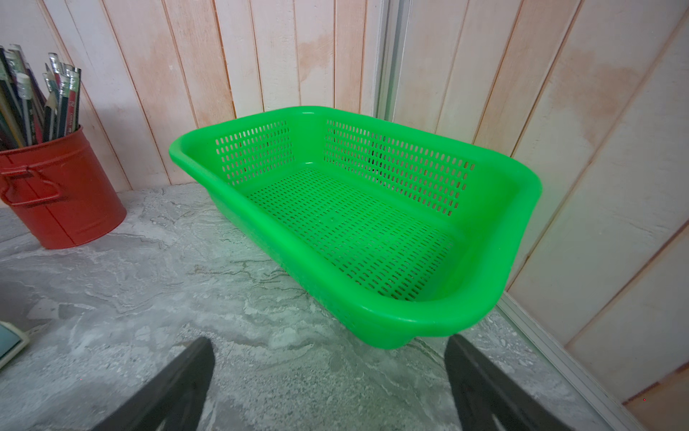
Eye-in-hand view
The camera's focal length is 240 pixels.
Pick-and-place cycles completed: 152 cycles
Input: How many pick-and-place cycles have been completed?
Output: A total of 152 cycles have been completed.
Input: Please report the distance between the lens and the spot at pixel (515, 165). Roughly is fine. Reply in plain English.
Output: About 254 millimeters.
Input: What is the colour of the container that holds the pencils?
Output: Red
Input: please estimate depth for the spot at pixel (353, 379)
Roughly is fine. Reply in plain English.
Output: Roughly 187 millimeters.
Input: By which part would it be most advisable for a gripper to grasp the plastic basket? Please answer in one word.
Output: Rim
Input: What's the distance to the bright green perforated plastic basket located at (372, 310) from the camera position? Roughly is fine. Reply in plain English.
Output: Estimated at 124 millimeters.
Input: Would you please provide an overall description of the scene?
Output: An empty green plastic basket with perforated sides and base rests on a grey, marble-patterned surface in front of wood-panelled walls. To the left stands a red container filled with pencils, and part of a pale object is visible at the left edge. Two dark, blurred gripper fingers appear at the bottom of the view.
